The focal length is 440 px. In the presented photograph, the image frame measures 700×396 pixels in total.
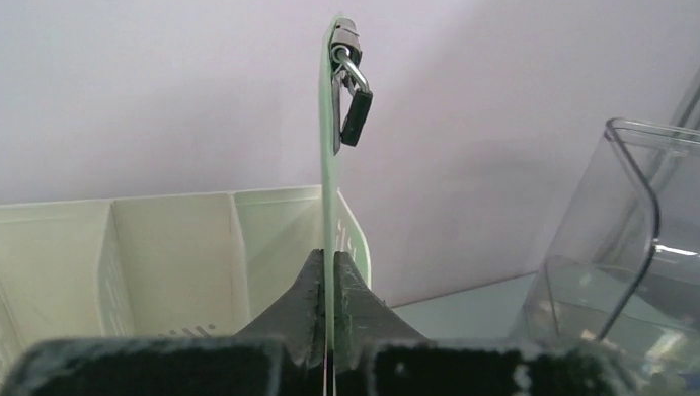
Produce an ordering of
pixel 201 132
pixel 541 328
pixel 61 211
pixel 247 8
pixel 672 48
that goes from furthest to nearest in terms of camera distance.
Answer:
pixel 672 48
pixel 541 328
pixel 201 132
pixel 247 8
pixel 61 211

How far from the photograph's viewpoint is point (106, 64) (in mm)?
322

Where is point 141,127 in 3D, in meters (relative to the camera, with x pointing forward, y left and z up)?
(0.355, 0.172, 0.058)

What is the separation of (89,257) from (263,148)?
0.575 ft

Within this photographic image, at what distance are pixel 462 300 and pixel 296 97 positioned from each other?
0.410 meters

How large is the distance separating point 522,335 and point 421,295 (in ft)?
0.592

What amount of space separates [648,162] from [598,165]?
0.046 meters

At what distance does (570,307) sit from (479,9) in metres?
0.291

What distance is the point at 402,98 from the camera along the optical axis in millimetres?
449

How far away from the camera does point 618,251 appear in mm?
312

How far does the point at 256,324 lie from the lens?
0.279 ft

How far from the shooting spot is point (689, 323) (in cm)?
29.6

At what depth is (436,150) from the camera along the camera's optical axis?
0.506 metres

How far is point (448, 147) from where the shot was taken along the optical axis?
511mm

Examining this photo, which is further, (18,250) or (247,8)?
(247,8)

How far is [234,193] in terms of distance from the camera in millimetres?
314

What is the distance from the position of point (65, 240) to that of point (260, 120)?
18.5 centimetres

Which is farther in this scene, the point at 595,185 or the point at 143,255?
the point at 595,185

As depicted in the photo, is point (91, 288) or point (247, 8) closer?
point (91, 288)

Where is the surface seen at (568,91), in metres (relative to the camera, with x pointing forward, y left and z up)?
(0.546, -0.270, 0.131)

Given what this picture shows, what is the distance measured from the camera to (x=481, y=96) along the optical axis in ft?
1.614

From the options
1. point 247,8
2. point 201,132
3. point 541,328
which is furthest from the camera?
point 541,328

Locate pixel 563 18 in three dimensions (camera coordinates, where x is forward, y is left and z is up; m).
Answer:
(0.483, -0.233, 0.195)
